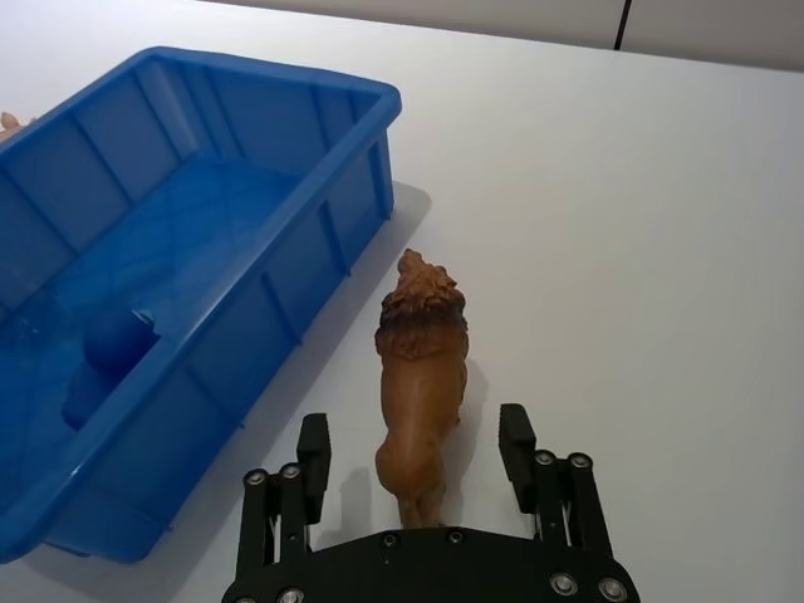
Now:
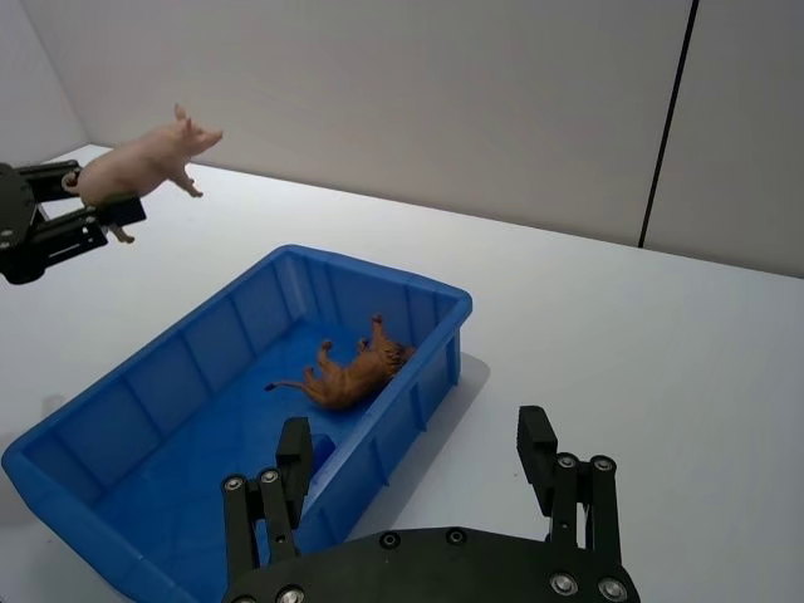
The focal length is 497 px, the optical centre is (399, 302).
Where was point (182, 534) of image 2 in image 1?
[37, 423]
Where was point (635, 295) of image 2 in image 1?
[609, 104]
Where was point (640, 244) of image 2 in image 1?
[616, 46]
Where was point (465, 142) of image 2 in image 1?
out of view
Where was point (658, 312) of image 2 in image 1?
[638, 121]
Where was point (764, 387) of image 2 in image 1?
[763, 198]
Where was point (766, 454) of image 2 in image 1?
[766, 272]
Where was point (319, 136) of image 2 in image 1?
out of view
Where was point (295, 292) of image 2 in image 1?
[178, 118]
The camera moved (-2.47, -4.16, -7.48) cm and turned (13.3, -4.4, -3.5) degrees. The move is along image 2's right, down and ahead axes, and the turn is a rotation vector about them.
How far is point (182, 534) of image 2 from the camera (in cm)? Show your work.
In image 1: (37, 423)
Lens distortion: small
With the camera's turn undone = (37, 423) rotated by (-13.3, 4.4, 3.5) degrees = (56, 522)
Parallax in x = 56 − 182 = -126 px
Pixels from centre = 56 − 399 = -343 px
Depth = (focal length × move right − pixels from centre × move ahead) / parallax = (497 × (-2.47) − (-343) × (-7.48)) / (-126) = (-1227.59 − 2565.64) / (-126) = -3793.23 / (-126) = 30.1 cm
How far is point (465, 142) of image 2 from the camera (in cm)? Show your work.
In image 1: out of view, so can't triangulate
Estimated depth ≈ 52.7 cm
